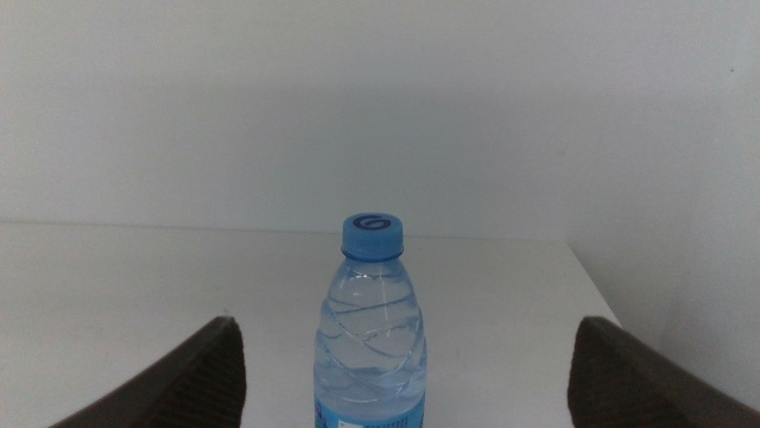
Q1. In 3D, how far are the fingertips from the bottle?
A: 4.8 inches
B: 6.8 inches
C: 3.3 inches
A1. B: 6.8 inches

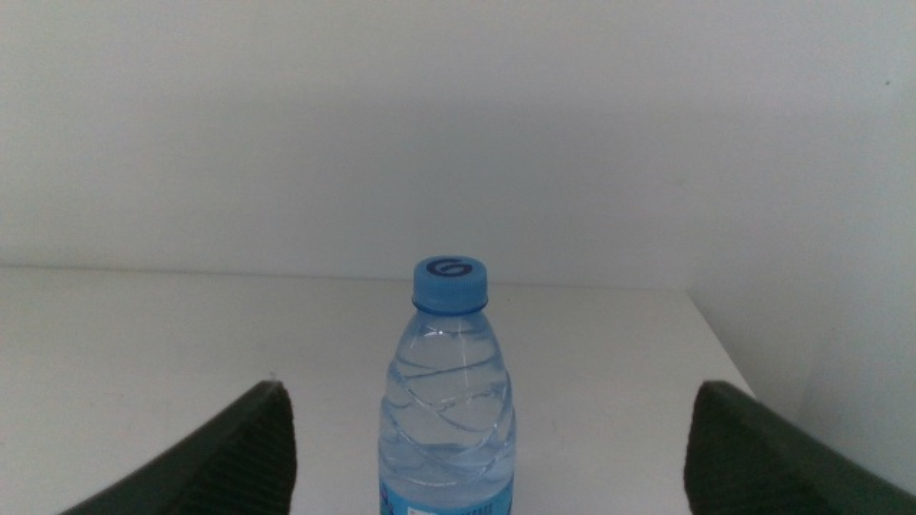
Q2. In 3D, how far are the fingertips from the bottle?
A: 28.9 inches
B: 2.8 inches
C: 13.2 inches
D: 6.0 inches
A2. D: 6.0 inches

